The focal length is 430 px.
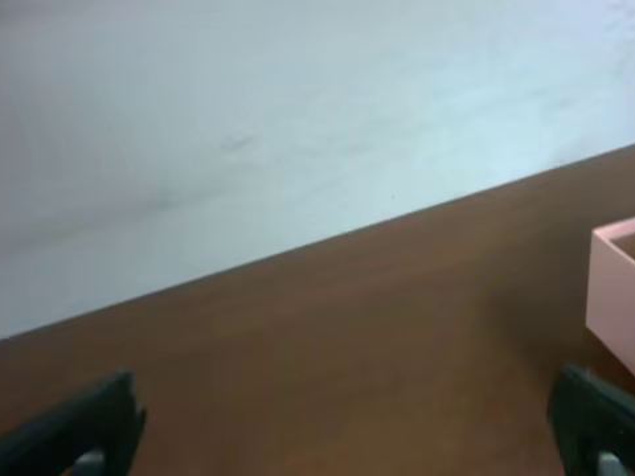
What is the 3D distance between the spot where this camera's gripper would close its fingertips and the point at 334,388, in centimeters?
32.3

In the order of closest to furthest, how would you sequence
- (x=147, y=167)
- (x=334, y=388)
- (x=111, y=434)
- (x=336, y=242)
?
(x=111, y=434) → (x=334, y=388) → (x=147, y=167) → (x=336, y=242)

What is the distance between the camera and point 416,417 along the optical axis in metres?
0.347

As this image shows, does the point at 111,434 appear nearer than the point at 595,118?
Yes

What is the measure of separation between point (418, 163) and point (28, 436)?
1.908ft

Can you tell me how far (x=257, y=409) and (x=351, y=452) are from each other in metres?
0.108

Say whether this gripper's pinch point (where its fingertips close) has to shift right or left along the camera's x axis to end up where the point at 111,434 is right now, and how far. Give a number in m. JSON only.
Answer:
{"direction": "left", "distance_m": 0.047}

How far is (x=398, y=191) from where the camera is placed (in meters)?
0.618

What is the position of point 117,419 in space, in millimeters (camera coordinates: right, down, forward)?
(-40, 36, 88)

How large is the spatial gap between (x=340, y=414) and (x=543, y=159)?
484mm

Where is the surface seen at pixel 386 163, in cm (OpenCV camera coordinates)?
(9.8, -10.5, 59.7)

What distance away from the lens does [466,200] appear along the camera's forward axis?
24.47 inches

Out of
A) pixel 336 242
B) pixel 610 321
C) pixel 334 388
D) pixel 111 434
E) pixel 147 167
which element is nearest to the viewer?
pixel 111 434

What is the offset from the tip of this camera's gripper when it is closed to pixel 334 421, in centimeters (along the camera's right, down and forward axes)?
(0.8, 12.4, 27.4)

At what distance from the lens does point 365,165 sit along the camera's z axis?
59.6 centimetres

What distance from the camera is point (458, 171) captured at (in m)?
0.613

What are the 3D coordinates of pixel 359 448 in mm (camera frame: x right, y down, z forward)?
(34, 168, 339)

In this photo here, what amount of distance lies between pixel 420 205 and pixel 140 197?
38.8 centimetres

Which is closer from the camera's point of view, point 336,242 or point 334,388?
point 334,388

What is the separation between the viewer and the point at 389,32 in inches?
20.49

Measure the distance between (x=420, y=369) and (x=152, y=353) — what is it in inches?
12.67

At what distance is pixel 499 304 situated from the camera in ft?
1.391

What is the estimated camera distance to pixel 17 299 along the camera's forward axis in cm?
63.4

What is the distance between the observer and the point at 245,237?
2.054 ft

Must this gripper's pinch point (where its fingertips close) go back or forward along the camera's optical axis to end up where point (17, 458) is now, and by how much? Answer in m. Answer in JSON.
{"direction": "back", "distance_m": 0.031}

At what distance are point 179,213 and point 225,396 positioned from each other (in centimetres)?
27.0

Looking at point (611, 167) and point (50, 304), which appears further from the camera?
point (50, 304)
